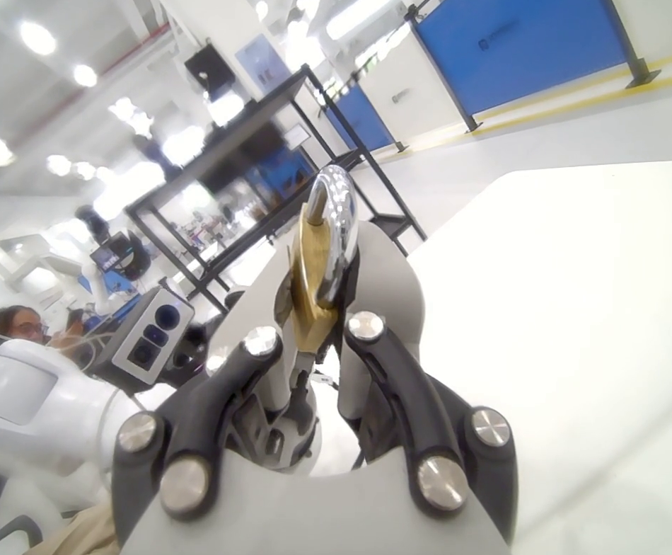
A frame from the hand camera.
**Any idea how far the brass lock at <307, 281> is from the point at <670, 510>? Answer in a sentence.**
Taking depth into account, the brass lock at <307, 281> and the point at <670, 510> are 26 centimetres apart.

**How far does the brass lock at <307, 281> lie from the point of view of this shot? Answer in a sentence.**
The camera sees the brass lock at <307, 281> at a depth of 10 centimetres.

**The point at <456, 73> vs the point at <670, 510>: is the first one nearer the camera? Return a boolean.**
false

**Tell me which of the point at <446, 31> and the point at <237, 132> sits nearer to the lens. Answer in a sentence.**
Of the point at <446, 31> and the point at <237, 132>, the shallower in depth is the point at <237, 132>.

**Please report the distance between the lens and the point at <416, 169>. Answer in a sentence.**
The z-distance from the camera to the point at <416, 169> is 342 centimetres.

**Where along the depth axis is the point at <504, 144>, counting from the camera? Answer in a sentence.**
The camera sees the point at <504, 144> at a depth of 235 centimetres.

